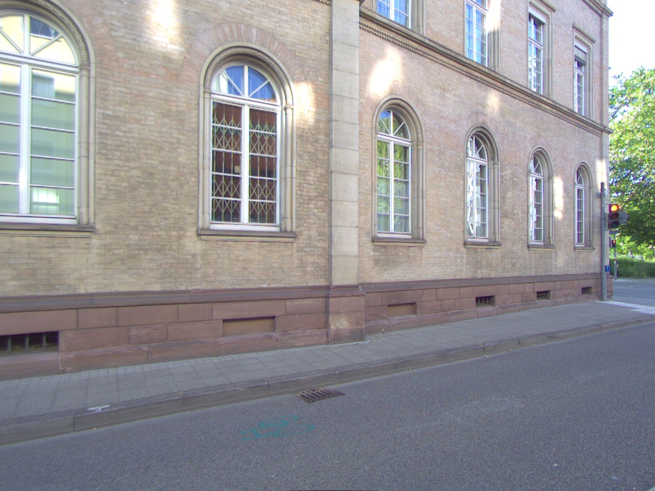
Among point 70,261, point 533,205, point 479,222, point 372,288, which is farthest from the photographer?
point 533,205

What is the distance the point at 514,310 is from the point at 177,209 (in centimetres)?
863

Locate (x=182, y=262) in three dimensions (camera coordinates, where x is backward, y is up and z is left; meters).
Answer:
(-5.89, -0.24, 2.11)

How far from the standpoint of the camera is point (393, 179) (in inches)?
347

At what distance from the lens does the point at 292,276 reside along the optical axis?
6.68 meters

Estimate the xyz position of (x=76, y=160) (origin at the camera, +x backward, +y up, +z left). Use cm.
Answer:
(-532, 107, 328)

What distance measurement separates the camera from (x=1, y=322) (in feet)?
15.8

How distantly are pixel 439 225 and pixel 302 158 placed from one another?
387 cm

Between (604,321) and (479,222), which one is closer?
(604,321)

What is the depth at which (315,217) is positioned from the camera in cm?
683

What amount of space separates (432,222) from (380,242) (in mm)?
1690

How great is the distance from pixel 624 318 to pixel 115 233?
11.3 meters

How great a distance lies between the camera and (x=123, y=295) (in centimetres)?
549

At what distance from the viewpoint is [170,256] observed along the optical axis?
5.82 m

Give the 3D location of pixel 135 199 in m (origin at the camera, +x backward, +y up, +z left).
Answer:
(-5.63, 0.61, 2.66)

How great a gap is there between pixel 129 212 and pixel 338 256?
10.8 ft

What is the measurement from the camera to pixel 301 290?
6690 mm

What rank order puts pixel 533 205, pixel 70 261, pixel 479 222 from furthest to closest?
pixel 533 205 > pixel 479 222 > pixel 70 261

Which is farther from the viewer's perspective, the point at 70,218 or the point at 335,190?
the point at 335,190

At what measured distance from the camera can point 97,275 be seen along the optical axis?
5391 millimetres

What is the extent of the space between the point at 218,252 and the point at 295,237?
1.29 meters

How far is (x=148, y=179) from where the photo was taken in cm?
570

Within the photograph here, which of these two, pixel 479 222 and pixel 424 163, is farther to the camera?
pixel 479 222
